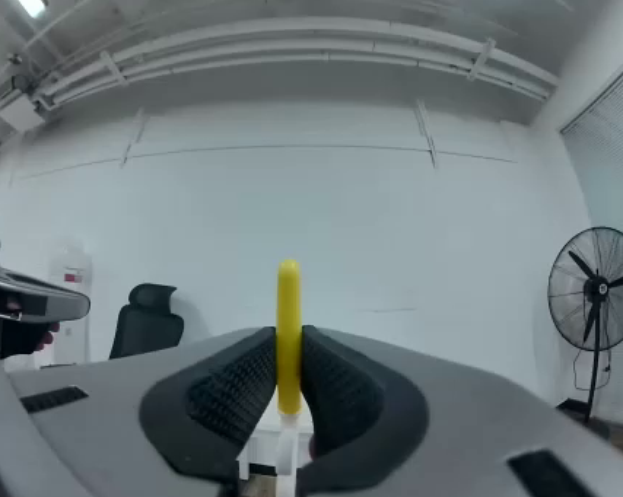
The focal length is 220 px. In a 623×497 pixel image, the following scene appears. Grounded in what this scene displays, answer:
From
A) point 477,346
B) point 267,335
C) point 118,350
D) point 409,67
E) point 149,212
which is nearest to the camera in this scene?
point 267,335

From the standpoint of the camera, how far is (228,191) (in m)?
1.44

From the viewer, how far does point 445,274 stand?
135.6 cm

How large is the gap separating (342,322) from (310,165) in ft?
3.49

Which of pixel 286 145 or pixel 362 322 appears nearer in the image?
pixel 362 322

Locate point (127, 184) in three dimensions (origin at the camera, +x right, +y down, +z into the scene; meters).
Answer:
(-1.551, -0.502, 1.439)

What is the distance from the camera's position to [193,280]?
1.31m

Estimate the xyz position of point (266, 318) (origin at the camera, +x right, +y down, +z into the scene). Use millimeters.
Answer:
(-262, 421, 1284)

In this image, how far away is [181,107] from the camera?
1.61 meters

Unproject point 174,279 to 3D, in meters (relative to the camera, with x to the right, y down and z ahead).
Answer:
(-0.902, 0.227, 1.310)

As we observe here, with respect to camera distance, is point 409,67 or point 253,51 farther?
point 409,67

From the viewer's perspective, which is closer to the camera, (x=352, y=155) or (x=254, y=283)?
(x=254, y=283)

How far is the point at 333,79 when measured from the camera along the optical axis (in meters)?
1.71

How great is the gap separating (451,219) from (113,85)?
124.78 inches

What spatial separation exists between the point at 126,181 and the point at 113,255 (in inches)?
25.80

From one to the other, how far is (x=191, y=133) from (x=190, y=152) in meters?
0.21

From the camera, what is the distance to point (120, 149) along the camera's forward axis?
1.50 metres

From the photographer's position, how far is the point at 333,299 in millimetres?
1314

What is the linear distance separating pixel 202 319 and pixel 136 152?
1.60m

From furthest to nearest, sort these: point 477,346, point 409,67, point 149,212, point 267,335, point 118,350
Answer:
point 409,67, point 149,212, point 477,346, point 118,350, point 267,335

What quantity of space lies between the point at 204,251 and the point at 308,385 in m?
1.43

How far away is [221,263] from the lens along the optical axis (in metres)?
1.34

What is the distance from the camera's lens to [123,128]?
1.56m
